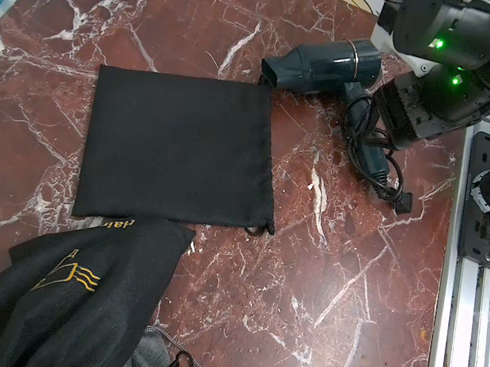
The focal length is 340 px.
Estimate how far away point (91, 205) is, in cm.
41.6
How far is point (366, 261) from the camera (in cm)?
44.0
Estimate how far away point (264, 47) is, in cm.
54.3
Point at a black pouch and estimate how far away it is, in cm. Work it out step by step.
Position in the image: (177, 144)
Edge pixels: (86, 140), (270, 157)
Apparent size = √((270 - 86)² + (157 - 140)²) = 185 px
Actual size ≈ 24.8 cm
Distance from the camera = focal length · actual size / apparent size = 340 · 24.8 / 185 = 45.6 cm
